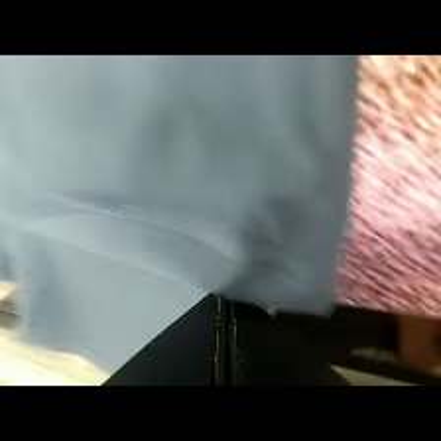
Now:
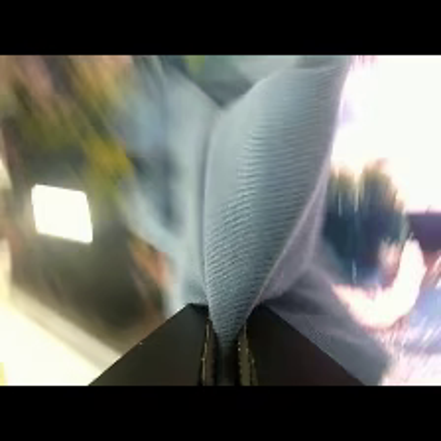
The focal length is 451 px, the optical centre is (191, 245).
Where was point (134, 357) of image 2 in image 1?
on the gripper
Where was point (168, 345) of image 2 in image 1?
on the gripper
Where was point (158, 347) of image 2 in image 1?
on the gripper
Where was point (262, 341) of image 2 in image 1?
on the gripper
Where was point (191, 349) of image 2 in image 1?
on the gripper
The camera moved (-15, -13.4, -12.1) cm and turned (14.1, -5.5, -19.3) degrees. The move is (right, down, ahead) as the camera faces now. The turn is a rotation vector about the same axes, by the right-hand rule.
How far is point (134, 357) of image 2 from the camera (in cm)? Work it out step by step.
In image 1: it moves with the camera, so can't triangulate
Depth ≈ 11.7 cm
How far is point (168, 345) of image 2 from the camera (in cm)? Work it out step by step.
In image 1: it moves with the camera, so can't triangulate
Depth ≈ 12.4 cm
